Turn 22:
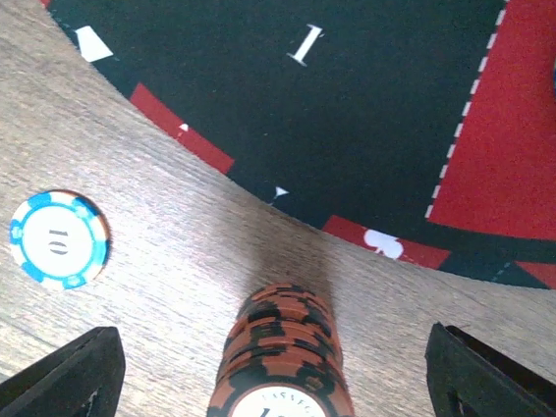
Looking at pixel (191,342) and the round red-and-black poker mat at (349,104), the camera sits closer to the round red-and-black poker mat at (349,104).
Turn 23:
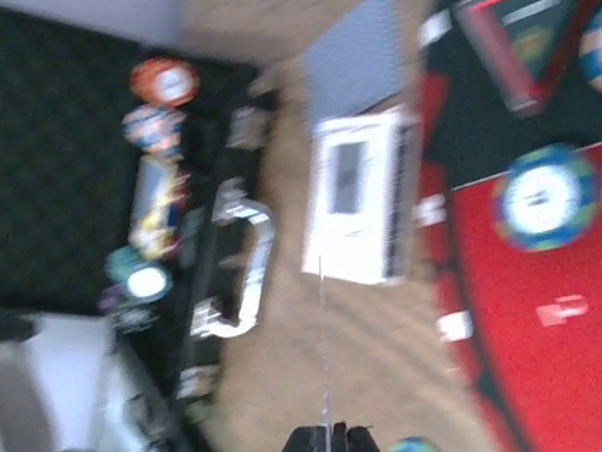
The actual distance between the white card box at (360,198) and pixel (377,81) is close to 7.3 cm.
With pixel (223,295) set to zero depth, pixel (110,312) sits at 13.7 cm.
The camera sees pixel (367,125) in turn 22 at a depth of 13.6 cm.
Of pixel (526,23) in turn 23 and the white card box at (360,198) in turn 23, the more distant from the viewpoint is the white card box at (360,198) in turn 23.
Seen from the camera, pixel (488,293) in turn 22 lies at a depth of 14.8 cm.
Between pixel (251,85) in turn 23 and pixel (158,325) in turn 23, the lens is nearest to pixel (251,85) in turn 23.
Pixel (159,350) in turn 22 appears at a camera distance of 15.9 cm.
